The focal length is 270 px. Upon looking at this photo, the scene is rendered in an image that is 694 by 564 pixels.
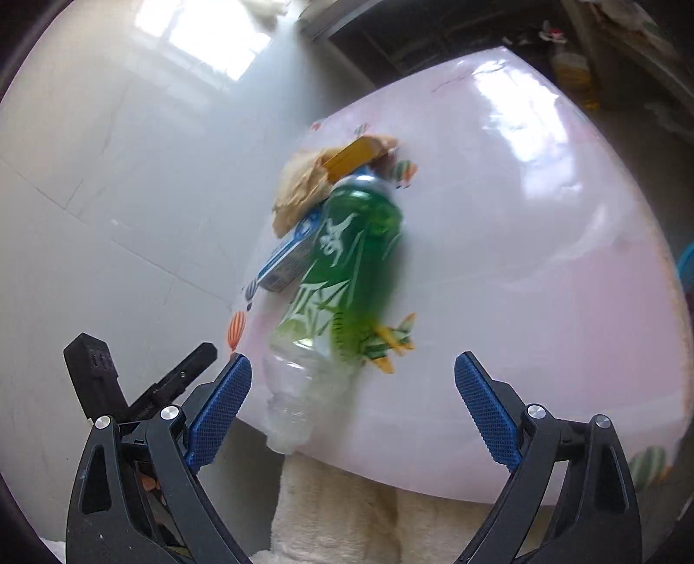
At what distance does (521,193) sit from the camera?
0.522 ft

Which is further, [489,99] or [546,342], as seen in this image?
[489,99]

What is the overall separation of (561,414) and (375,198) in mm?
188

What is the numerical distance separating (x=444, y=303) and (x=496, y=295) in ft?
0.117

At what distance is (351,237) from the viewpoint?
0.192 meters

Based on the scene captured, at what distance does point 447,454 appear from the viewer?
0.122 metres

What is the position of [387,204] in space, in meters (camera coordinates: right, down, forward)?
(0.023, -0.065, 0.198)

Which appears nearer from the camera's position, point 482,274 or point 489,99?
point 482,274

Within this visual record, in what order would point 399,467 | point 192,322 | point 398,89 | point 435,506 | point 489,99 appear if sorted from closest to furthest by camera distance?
point 435,506 → point 399,467 → point 489,99 → point 398,89 → point 192,322

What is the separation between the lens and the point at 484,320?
0.145 meters

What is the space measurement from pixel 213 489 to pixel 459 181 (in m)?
0.707

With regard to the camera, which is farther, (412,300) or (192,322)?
(192,322)

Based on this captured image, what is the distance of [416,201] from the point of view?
0.763ft

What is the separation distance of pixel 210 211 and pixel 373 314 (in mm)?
485

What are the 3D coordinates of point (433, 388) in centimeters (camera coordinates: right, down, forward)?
(4.5, 6.0, 14.9)

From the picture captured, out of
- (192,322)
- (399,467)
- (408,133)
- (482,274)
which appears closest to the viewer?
(399,467)

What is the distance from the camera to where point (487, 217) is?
17.2 centimetres

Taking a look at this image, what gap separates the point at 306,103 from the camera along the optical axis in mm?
741

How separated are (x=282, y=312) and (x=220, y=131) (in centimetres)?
53.6

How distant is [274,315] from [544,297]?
0.933 feet

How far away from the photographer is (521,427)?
0.202 feet

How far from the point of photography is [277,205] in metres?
0.317

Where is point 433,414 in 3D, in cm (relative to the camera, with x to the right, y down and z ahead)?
(4.5, 7.4, 14.0)
